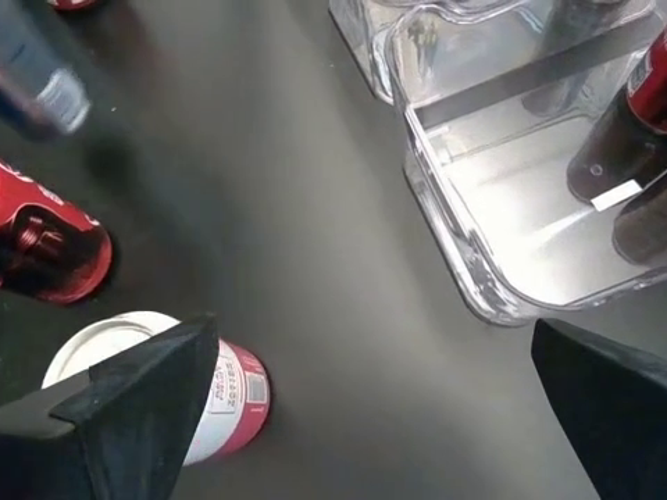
Of the surface at column 17, row 152 and the surface at column 463, row 472, the shallower in depth is the surface at column 463, row 472.
The distance of the surface at column 91, row 336 from the surface at column 17, row 152 is about 27.4 centimeters.
From where the picture was taken, the surface at column 91, row 336 is about 17.9 centimeters away.
